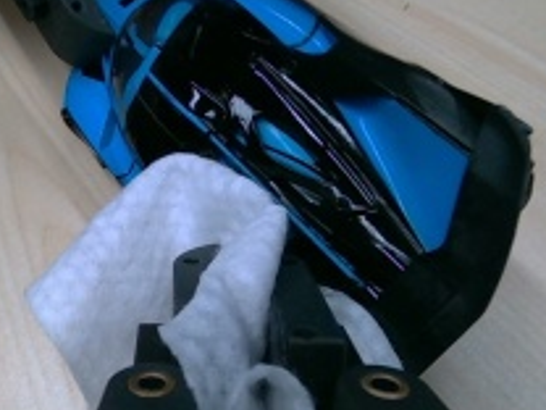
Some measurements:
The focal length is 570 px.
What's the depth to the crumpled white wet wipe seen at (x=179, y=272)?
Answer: Somewhere near 9.4 centimetres.
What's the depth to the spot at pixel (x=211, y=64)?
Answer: Somewhere near 15.8 centimetres.
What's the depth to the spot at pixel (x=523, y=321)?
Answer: Somewhere near 14.3 centimetres.
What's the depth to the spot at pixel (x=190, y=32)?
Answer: Somewhere near 16.1 centimetres.
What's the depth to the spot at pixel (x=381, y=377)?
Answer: Somewhere near 7.3 centimetres.
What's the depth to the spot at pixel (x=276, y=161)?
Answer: Somewhere near 14.7 centimetres.
